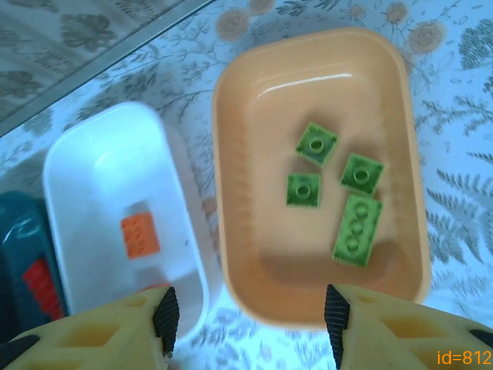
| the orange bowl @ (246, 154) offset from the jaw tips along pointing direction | 23.8 centimeters |
